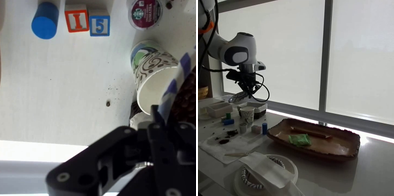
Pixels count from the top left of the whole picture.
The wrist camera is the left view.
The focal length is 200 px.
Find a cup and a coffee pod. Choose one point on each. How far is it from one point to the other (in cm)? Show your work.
Cup: at (156, 68), depth: about 26.5 cm
Coffee pod: at (145, 13), depth: about 27.4 cm
Gap across the image: about 7.8 cm
Depth gap = 27.4 - 26.5 = 0.9 cm
Straight-line distance = sqrt(gap across the image^2 + depth gap^2) = sqrt(7.8^2 + 0.9^2) = 7.9 cm
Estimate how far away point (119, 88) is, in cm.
40.4
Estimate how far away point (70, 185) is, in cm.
8.2
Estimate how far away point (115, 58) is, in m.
0.359
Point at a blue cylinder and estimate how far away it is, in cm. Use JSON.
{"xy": [45, 20], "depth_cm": 24.4}
